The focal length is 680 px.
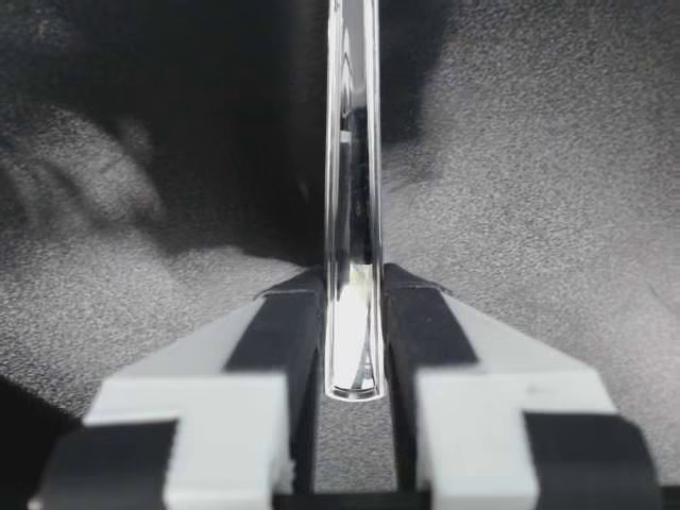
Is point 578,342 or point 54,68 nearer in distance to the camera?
point 54,68

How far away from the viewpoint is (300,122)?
151 millimetres

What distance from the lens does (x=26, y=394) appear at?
170 millimetres

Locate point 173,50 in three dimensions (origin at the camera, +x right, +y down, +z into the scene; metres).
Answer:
(-0.038, -0.041, 0.139)

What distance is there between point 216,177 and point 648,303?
12.7 centimetres

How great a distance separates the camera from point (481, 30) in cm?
15.0

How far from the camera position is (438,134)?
159mm

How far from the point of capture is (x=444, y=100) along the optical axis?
15.6 cm

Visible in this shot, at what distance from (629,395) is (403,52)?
0.133m

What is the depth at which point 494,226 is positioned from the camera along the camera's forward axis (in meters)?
0.174

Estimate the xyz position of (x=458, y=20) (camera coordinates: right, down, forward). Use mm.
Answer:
(21, -51, 148)

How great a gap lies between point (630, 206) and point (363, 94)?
0.278 ft

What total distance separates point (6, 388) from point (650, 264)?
6.82 inches

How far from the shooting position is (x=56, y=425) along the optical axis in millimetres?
177

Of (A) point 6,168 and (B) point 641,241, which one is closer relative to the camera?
(A) point 6,168

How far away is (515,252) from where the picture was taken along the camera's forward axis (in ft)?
0.585

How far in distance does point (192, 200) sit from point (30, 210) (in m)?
0.035

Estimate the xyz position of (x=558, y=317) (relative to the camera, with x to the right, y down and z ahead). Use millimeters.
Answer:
(55, 18, 191)

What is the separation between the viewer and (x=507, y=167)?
0.550ft

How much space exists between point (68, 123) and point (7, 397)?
7.5cm
